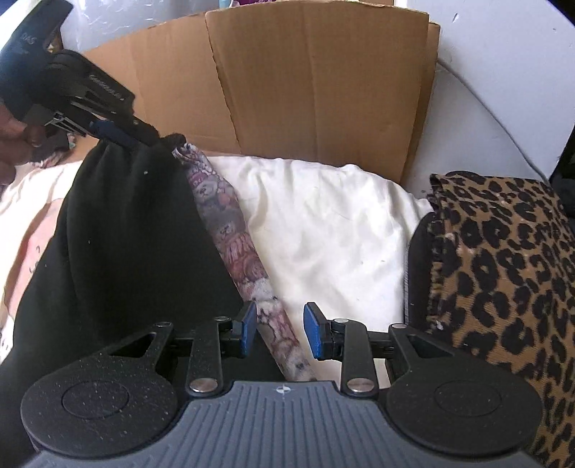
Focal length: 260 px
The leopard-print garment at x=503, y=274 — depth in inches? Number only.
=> 5.0
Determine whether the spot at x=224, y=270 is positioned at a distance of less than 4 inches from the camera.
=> no
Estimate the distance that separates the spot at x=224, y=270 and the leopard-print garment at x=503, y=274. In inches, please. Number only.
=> 8.5
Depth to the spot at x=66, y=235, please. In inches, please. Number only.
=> 8.8
